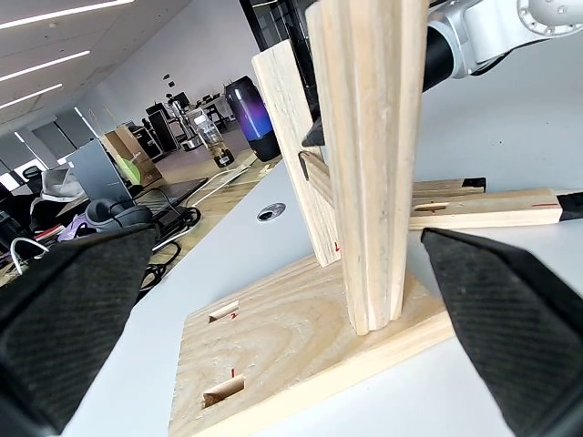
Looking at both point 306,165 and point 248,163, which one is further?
point 248,163

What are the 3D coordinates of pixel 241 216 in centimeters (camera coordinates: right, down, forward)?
(-9.5, -1.9, 54.9)

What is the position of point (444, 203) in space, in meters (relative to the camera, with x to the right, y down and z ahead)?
(0.168, -0.024, 0.298)

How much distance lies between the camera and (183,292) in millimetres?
409

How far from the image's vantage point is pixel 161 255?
567 millimetres

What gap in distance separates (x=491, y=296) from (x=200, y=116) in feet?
3.139

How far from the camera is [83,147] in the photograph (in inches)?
30.35

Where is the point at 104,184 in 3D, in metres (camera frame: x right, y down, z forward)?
(-0.521, -0.116, 0.780)

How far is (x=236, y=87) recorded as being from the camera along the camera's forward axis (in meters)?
0.704

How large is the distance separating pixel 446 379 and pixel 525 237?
15.8 centimetres

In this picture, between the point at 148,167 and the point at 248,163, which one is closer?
the point at 248,163

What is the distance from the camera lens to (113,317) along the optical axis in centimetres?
7.0

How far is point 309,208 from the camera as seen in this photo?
252mm

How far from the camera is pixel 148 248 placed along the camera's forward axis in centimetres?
8.8

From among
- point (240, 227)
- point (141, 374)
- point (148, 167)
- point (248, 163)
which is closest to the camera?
point (141, 374)

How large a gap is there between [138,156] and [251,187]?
80.8 cm

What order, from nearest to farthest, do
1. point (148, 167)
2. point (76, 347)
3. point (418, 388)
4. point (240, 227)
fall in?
1. point (76, 347)
2. point (418, 388)
3. point (240, 227)
4. point (148, 167)

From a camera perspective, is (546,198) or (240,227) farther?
(240,227)

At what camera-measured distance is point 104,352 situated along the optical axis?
0.216 feet

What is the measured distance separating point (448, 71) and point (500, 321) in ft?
1.039

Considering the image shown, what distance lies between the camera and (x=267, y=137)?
759 millimetres

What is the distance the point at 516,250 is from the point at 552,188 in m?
0.315

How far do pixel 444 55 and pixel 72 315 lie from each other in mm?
351
